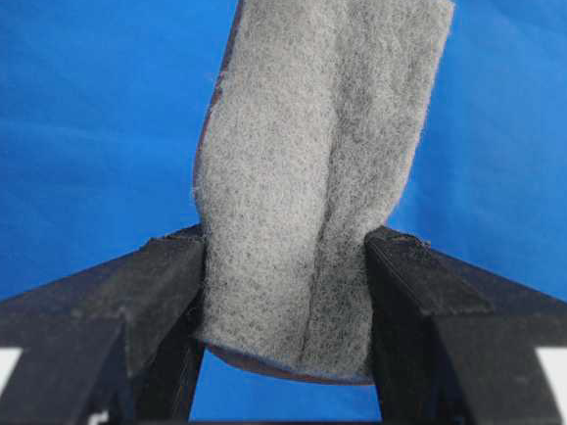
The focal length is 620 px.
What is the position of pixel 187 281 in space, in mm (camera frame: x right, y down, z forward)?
(-18, 13, 118)

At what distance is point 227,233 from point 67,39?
7.94 inches

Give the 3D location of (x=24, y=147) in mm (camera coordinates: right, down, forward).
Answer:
(-115, -29, 275)

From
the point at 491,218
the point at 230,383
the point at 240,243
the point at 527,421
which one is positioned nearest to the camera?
the point at 527,421

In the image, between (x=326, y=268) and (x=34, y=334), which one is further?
(x=326, y=268)

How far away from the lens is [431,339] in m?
0.09

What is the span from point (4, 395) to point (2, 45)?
25.4 centimetres

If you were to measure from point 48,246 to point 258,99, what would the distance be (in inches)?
6.45

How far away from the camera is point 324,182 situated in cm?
14.2

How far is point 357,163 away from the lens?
14.1cm

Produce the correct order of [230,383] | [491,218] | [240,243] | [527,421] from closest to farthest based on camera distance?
[527,421], [240,243], [230,383], [491,218]

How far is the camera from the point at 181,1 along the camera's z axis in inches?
12.11

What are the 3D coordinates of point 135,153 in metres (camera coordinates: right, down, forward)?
(-0.067, -0.027, 0.281)

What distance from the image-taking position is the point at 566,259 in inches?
11.59

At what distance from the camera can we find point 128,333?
86 mm

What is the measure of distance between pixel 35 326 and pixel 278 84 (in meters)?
0.07

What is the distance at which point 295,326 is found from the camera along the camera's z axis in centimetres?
14.0

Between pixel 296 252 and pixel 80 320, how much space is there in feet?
0.19

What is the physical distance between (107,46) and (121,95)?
0.03 metres

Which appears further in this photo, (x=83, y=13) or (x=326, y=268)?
(x=83, y=13)

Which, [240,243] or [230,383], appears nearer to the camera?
[240,243]

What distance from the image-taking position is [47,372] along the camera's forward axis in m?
0.08

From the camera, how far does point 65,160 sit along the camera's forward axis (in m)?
0.28
